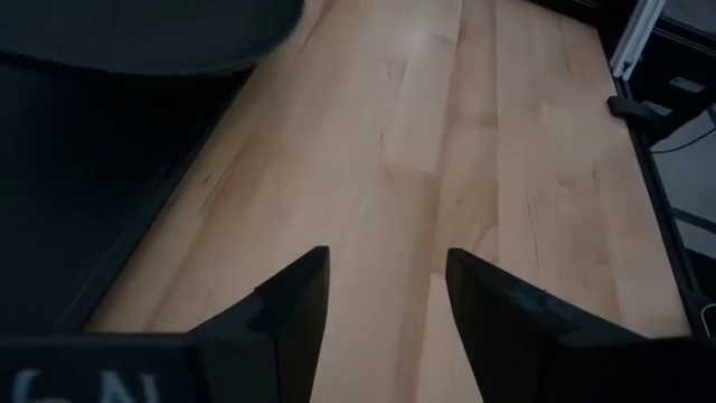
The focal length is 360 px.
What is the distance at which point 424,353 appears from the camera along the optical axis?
7.72 inches

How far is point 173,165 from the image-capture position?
21.0 centimetres

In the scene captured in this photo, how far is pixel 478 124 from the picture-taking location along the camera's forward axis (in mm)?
312

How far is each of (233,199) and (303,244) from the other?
50 millimetres

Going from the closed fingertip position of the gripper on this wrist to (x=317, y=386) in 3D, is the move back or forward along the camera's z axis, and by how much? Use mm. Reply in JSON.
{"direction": "forward", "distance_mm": 65}

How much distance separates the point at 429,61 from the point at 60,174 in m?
0.300

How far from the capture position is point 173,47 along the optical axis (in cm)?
26.7

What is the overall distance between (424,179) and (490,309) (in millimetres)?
190

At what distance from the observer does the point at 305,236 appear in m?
0.215

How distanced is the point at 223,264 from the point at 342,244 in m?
0.068

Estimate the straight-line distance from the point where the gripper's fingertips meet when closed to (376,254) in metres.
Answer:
0.112

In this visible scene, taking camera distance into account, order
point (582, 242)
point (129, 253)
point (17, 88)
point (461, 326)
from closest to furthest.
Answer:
point (461, 326) → point (129, 253) → point (17, 88) → point (582, 242)

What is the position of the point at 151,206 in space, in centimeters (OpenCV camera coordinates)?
(-11.2, 0.1, 19.3)

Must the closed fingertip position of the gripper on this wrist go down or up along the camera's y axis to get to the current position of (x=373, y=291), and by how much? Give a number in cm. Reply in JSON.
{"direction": "down", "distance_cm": 3.0}

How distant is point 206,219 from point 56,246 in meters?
0.069

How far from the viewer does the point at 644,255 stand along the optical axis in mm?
278

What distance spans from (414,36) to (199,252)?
0.294 m

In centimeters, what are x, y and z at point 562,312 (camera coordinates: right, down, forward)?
(3.8, 2.0, 6.7)

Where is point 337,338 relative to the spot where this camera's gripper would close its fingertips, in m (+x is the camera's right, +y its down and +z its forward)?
(-0.022, 0.050, 0.079)

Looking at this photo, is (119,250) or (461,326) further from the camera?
(119,250)

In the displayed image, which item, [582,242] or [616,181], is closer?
[582,242]

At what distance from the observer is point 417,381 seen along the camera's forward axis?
0.188 meters

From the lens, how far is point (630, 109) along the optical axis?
375 mm

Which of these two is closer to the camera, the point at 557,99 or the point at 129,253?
the point at 129,253

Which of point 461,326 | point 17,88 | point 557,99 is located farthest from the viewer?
point 557,99

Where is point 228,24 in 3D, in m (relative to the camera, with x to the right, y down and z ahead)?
(-0.109, -0.149, 0.297)

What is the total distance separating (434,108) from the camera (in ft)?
1.015
